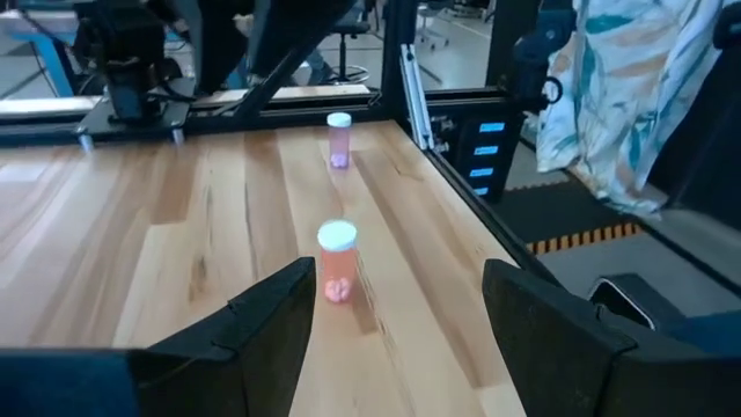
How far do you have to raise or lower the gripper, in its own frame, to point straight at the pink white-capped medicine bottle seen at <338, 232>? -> down: 47 millimetres
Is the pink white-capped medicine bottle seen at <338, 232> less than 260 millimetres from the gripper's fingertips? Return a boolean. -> true
